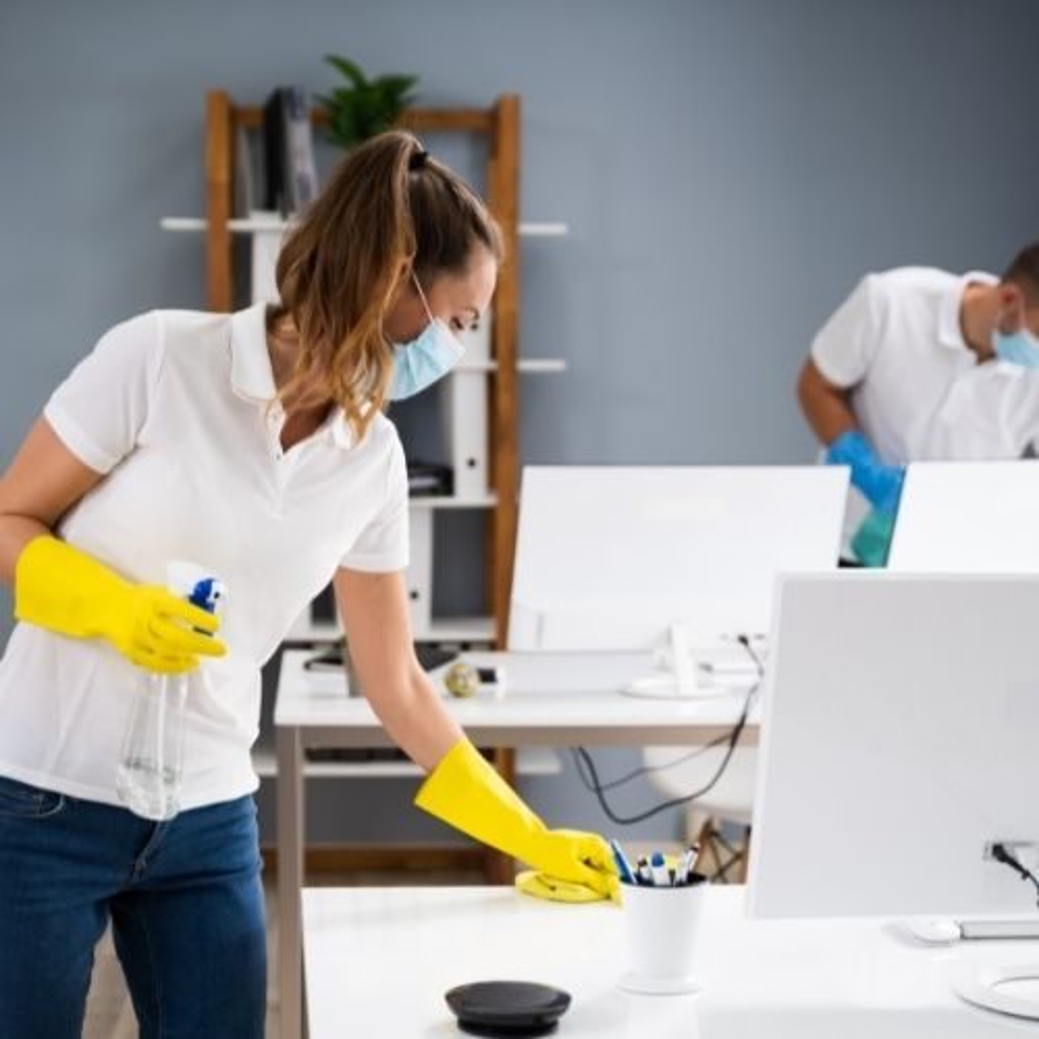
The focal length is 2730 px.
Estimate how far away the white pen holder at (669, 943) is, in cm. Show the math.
Opposite edges: (665, 886), (665, 994)
Actual span parallel to the image plane ~ 11.4 cm
Span in the image = 994 - 886 = 108 px
Depth = focal length * actual span / span in the image = 2730 * 11.4 / 108 = 288.2 cm
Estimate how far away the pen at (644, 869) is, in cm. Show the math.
Opposite edges: (641, 856), (646, 886)
Actual span parallel to the image plane ~ 3.2 cm
Span in the image = sqrt((646 - 641)**2 + (886 - 856)**2) = 30 px
Depth = focal length * actual span / span in the image = 2730 * 3.2 / 30 = 291.2 cm
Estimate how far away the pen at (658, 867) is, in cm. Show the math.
Opposite edges: (655, 851), (662, 886)
Actual span parallel to the image plane ~ 3.9 cm
Span in the image = sqrt((662 - 655)**2 + (886 - 851)**2) = 36 px
Depth = focal length * actual span / span in the image = 2730 * 3.9 / 36 = 295.8 cm
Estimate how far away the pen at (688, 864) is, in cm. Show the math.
Opposite edges: (692, 847), (680, 885)
Actual span parallel to the image plane ~ 4.2 cm
Span in the image = sqrt((692 - 680)**2 + (885 - 847)**2) = 40 px
Depth = focal length * actual span / span in the image = 2730 * 4.2 / 40 = 286.6 cm
